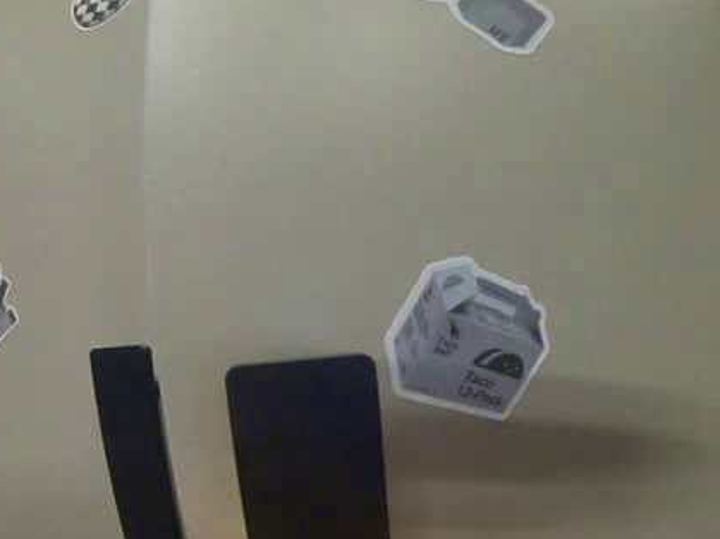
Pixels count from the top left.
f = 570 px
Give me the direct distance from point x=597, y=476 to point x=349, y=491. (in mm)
I get 75 millimetres.

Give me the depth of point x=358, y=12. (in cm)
Somewhere near 14.7 centimetres.

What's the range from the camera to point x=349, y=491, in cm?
Around 10.4 centimetres.

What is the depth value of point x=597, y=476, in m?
Around 0.132 metres.

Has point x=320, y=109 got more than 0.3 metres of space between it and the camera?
no

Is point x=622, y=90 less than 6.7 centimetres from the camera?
no

